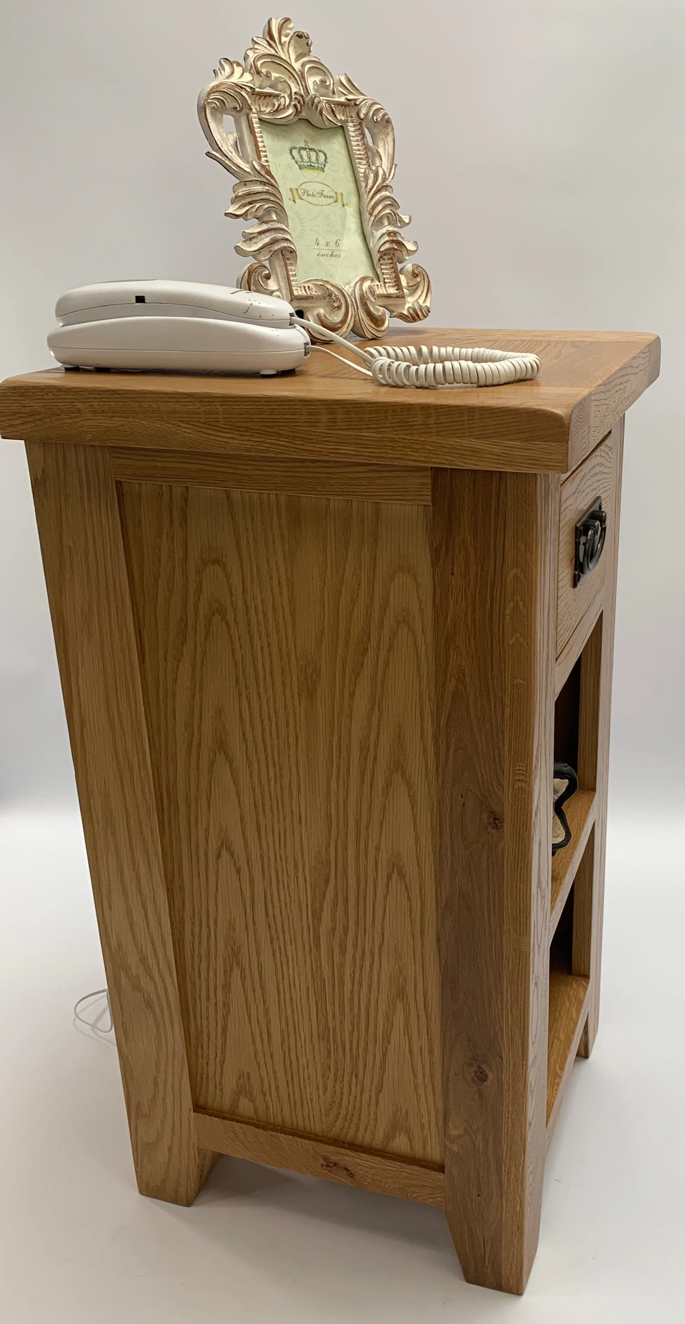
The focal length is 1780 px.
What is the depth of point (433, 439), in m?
1.228
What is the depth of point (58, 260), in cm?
208.0
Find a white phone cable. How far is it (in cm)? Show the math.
Location: (433, 363)
Opposite edges: (311, 347), (537, 374)
Size in pixels = sqrt((537 - 311)**2 + (374 - 347)**2) = 228 px
True size ~ 16.7 cm
Distance from the camera = focal length * true size / size in pixels = 1780 * 16.7 / 228 = 130.4 cm
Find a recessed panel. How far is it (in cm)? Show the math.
Location: (294, 800)
Opposite edges: (257, 493), (337, 1139)
Size in pixels = sqrt((337 - 257)**2 + (1139 - 493)**2) = 651 px
True size ~ 52.1 cm
Distance from the camera = focal length * true size / size in pixels = 1780 * 52.1 / 651 = 142.5 cm
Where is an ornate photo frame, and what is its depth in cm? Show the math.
Location: (351, 188)
Opposite edges: (253, 40), (378, 334)
Size in pixels = sqrt((378 - 253)**2 + (334 - 40)**2) = 319 px
True size ~ 28.5 cm
Distance from the camera = focal length * true size / size in pixels = 1780 * 28.5 / 319 = 159.0 cm
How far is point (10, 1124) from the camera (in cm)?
175.0
